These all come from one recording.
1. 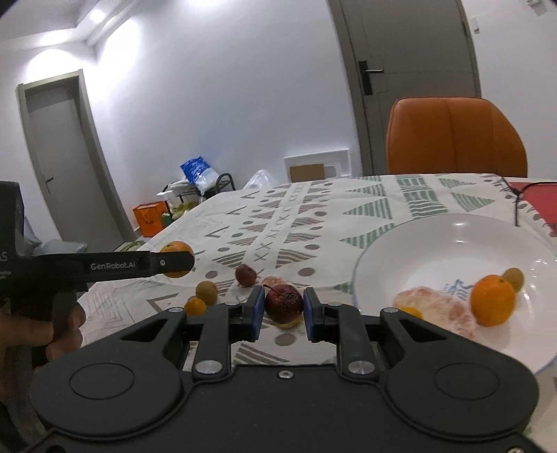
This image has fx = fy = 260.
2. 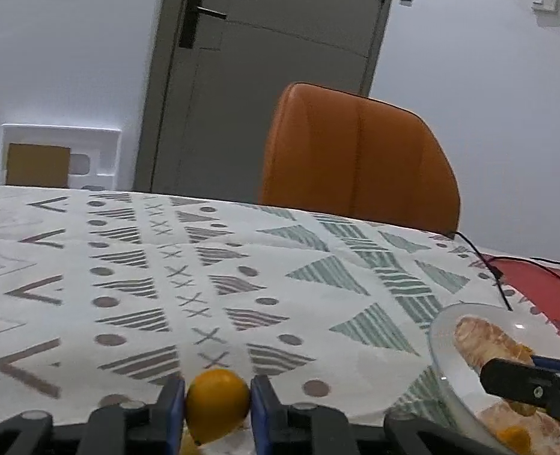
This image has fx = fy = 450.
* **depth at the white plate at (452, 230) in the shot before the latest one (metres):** 0.24
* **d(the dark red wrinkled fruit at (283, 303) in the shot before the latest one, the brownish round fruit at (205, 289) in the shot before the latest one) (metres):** 0.17
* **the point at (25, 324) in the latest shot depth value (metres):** 0.24
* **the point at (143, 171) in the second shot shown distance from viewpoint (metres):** 1.65
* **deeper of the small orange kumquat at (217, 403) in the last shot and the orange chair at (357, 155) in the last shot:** orange chair
